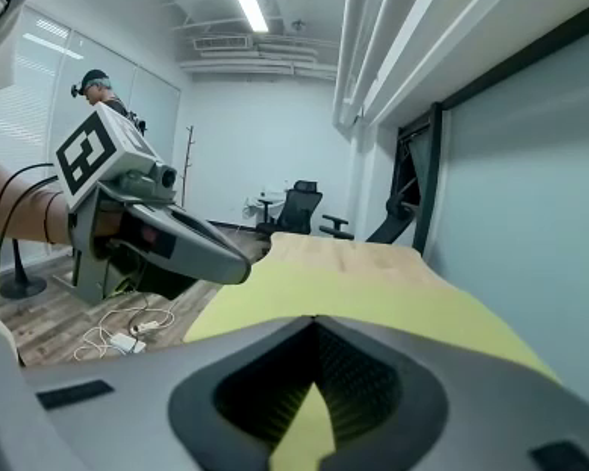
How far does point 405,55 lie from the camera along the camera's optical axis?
3.347 feet

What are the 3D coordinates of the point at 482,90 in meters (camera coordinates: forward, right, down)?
(0.791, 0.974, -0.730)

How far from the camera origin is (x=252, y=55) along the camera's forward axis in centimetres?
245.9

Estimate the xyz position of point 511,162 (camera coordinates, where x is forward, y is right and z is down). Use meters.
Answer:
(0.698, 0.941, -0.287)

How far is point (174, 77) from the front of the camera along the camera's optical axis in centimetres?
263.4

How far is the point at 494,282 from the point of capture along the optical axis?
814 mm

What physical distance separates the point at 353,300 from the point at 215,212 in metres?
3.14

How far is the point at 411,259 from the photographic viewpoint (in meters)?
0.96

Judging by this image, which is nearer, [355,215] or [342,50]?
[342,50]

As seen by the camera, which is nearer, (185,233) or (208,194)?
(185,233)

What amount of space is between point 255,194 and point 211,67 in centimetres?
199.3

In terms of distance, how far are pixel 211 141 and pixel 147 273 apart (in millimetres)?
3431

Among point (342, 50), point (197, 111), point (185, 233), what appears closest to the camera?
point (185, 233)

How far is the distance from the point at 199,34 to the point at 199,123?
1.32m

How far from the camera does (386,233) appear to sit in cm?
147.0

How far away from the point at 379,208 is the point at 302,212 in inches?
33.97

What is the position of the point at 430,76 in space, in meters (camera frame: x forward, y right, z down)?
(0.911, 0.738, -0.851)

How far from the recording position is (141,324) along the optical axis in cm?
135.6

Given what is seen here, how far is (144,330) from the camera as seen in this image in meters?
1.31

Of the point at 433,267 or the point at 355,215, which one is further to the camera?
the point at 355,215

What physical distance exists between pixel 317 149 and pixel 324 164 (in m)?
0.24

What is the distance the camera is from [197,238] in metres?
0.18

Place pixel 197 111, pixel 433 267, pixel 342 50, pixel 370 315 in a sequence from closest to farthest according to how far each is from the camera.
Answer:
pixel 370 315
pixel 342 50
pixel 433 267
pixel 197 111
